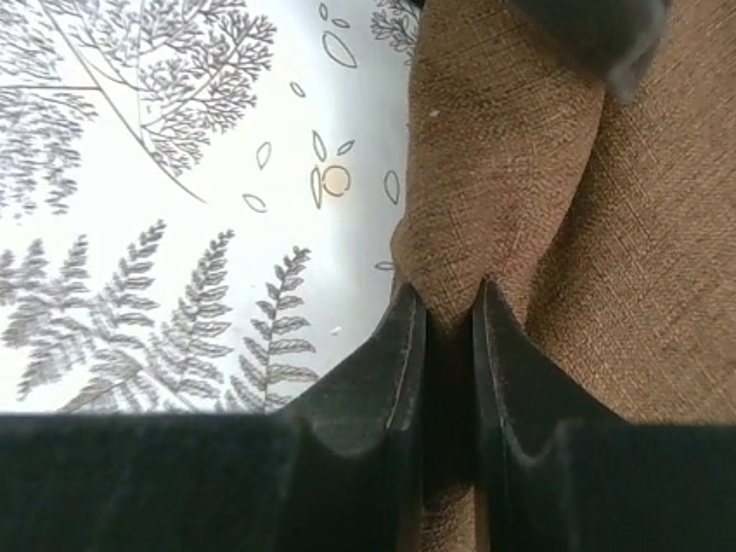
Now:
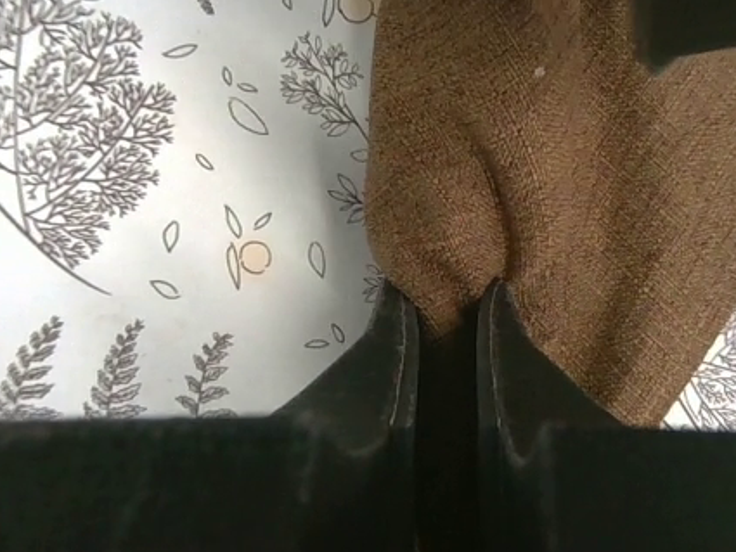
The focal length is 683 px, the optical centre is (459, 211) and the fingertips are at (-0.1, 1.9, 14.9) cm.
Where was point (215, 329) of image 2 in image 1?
[296, 243]
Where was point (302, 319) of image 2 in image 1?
[374, 241]
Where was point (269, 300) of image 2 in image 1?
[345, 221]
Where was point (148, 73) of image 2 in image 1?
[254, 5]
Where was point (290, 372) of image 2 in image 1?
[358, 289]
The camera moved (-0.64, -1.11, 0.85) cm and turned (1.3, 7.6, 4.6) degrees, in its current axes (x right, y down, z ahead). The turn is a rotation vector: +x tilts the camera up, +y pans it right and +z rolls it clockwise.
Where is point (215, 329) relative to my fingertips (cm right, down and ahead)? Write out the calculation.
Same point in image 1: (296, 243)
Lens distortion: small
Corrected for the turn = (296, 243) rotated by (-1.3, -7.6, -4.6) degrees = (200, 278)
Shift in y = 278 - 329 = -51 px
Pixels from centre = 278 - 211 = 67 px
Depth = (focal length * move down - pixels from centre * move ahead) / shift = (683 * (-1.11) - 67 * 0.85) / (-51) = (-758.13 - 56.95) / (-51) = -815.08 / (-51) = 16.0 cm
Right of the camera = (x - centre x) * depth / focal length = (215 - 459) * 16.0 / 683 = -5.7 cm
Down from the camera = (y - centre y) * depth / focal length = (329 - 211) * 16.0 / 683 = 2.8 cm
From the fingertips = (right, down, depth) - fingertips = (-5.7, 2.8, 16.0) - (-0.1, 1.9, 14.9) = (-5.6, 0.9, 1.1) cm
Between the fingers? no
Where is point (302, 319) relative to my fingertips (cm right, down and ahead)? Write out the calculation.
Same point in image 1: (374, 241)
Lens distortion: small
Corrected for the turn = (374, 241) rotated by (-1.3, -7.6, -4.6) degrees = (283, 268)
Shift in y = 268 - 319 = -51 px
Pixels from centre = 268 - 211 = 57 px
Depth = (focal length * move down - pixels from centre * move ahead) / shift = (683 * (-1.11) - 57 * 0.85) / (-51) = (-758.13 - 48.45) / (-51) = -806.58 / (-51) = 15.8 cm
Right of the camera = (x - centre x) * depth / focal length = (302 - 459) * 15.8 / 683 = -3.6 cm
Down from the camera = (y - centre y) * depth / focal length = (319 - 211) * 15.8 / 683 = 2.5 cm
From the fingertips = (right, down, depth) - fingertips = (-3.6, 2.5, 15.8) - (-0.1, 1.9, 14.9) = (-3.5, 0.6, 0.9) cm
Between the fingers? maybe
